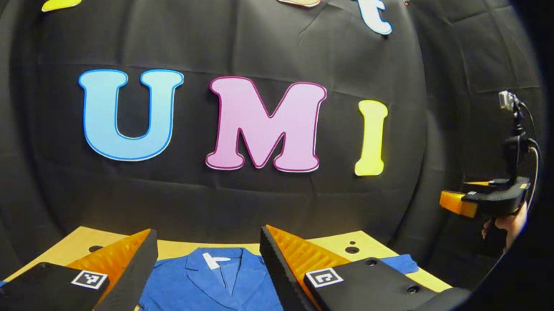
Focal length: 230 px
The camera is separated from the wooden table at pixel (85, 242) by 0.519 m.
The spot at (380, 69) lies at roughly 0.814 m from the camera.
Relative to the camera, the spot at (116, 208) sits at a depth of 0.607 m.
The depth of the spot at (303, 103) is 0.716 m.
